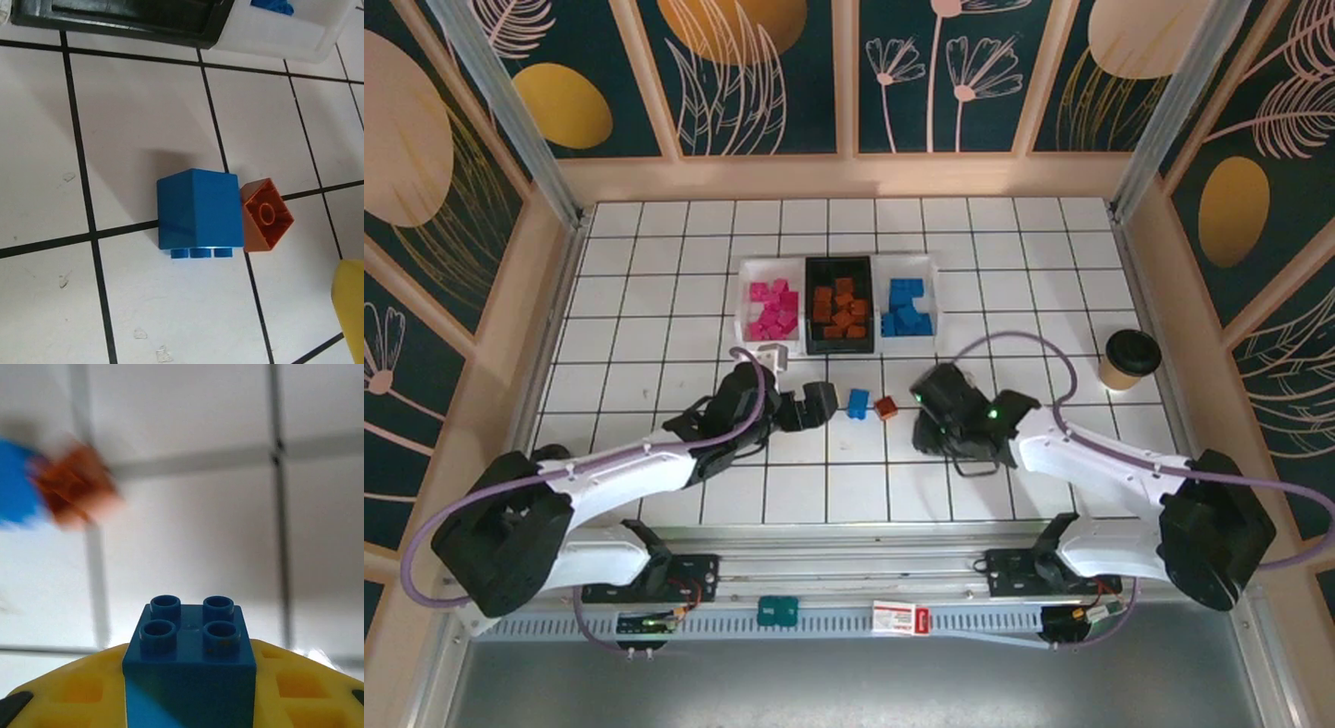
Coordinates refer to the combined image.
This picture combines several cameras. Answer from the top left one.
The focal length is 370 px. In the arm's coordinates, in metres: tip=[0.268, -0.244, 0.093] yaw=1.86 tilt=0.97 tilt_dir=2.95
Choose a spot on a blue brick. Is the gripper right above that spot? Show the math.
Blue brick: pixel (197, 207)
Going straight down, the gripper lands at: (43, 279)
Offset right in the picture ≈ 0.062 m
Offset up in the picture ≈ 0.033 m
Picture right, in the arm's axes = (cos(yaw), sin(yaw)) = (cos(1.86), sin(1.86)) = (-0.285, 0.958)
Picture up, in the arm's axes = (-sin(yaw), cos(yaw)) = (-0.958, -0.285)
Move = offset right * picture right + offset up * picture up = 0.062 * (-0.285, 0.958) + 0.033 * (-0.958, -0.285) = (-0.049, 0.050) m
New position = tip + move = (0.268, -0.244) + (-0.049, 0.050) = (0.219, -0.194) m
Distance to move = sqrt((-0.049)^2 + 0.050^2) = 0.070 m
Lined up (within 0.02 m)? 0.070 >= 0.02, so no
